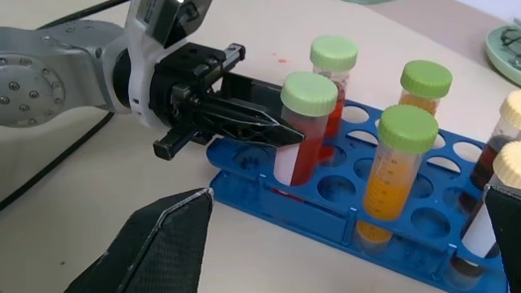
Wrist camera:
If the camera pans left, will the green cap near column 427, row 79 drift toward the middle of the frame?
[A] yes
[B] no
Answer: [B] no
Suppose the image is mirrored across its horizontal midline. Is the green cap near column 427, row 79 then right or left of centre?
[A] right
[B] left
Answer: [A] right
